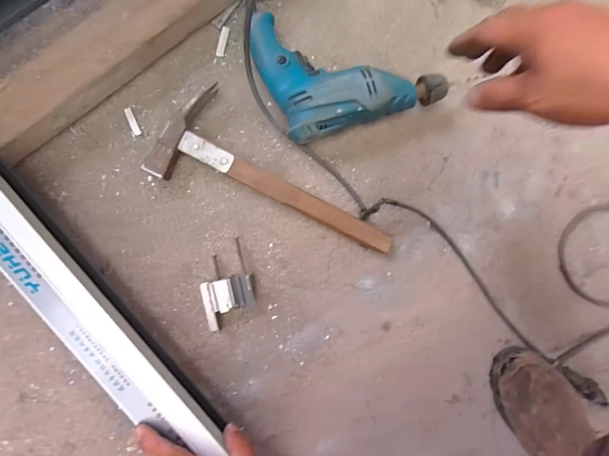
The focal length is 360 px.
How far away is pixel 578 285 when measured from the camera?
518 millimetres

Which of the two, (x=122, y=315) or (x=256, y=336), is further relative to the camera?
(x=256, y=336)

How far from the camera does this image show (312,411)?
1.573ft

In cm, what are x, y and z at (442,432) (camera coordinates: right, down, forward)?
(19.1, 28.3, 49.4)

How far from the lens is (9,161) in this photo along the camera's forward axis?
38.8 centimetres

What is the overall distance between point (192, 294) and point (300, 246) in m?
0.151

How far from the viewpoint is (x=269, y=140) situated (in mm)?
469

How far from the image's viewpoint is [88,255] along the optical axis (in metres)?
0.441

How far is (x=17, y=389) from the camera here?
1.458 feet

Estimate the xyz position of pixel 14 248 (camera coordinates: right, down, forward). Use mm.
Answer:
(-273, 19, 336)

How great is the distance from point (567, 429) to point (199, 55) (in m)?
0.668

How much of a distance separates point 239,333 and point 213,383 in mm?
73

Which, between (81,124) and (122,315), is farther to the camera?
(81,124)

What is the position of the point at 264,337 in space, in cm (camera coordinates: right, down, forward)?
(-5.2, 14.5, 47.2)

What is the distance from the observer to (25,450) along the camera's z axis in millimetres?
445

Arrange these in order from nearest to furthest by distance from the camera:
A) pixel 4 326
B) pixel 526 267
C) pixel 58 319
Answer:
pixel 58 319 < pixel 4 326 < pixel 526 267

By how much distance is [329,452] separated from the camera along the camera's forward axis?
0.482m

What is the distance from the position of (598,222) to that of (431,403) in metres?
0.355

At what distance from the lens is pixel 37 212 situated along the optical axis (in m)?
0.369

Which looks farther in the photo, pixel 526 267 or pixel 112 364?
pixel 526 267

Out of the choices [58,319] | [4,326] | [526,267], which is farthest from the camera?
[526,267]

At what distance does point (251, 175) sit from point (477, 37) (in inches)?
10.74

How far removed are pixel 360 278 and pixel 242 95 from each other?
28.9 cm
